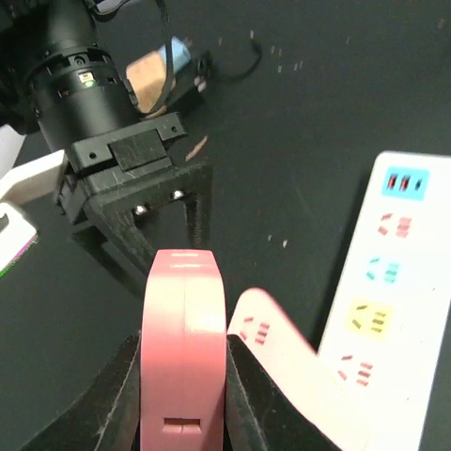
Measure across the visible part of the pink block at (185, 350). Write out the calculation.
Real size: about 1.6 cm
Edges: (141, 350), (225, 351)
Apparent size = sqrt((225 - 141)^2 + (351 - 350)^2) = 84 px
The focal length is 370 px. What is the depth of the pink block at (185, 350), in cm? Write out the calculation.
Distance = focal length * real size / apparent size = 370 * 1.6 / 84 = 7.0 cm
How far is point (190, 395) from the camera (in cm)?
7.0
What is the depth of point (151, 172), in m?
0.179
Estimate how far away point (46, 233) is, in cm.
54.3
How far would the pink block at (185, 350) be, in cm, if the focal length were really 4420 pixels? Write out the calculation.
Distance = focal length * real size / apparent size = 4420 * 1.6 / 84 = 84.2 cm
